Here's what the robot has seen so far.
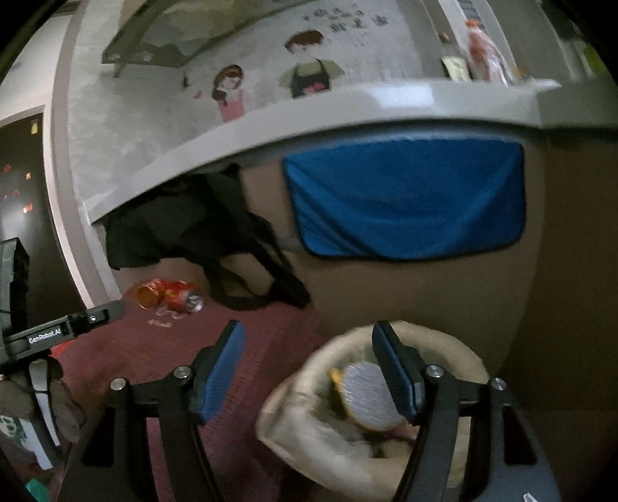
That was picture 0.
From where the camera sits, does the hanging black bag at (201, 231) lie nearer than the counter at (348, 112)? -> nope
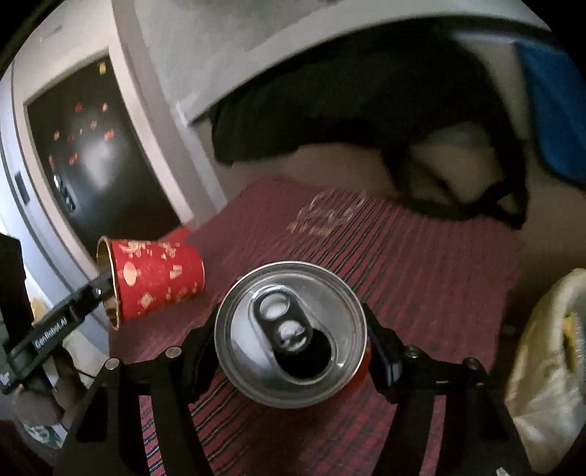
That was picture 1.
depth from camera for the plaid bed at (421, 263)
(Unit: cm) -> approximately 22.2cm
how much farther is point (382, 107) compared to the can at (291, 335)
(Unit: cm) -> approximately 15.9cm
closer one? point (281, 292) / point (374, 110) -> point (281, 292)
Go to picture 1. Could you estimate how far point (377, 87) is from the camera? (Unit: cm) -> approximately 22.2cm
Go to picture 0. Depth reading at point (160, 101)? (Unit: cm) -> approximately 90.5cm
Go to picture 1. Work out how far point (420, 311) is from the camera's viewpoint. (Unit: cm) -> approximately 17.9cm
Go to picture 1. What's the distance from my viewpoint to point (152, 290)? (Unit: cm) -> approximately 13.5cm
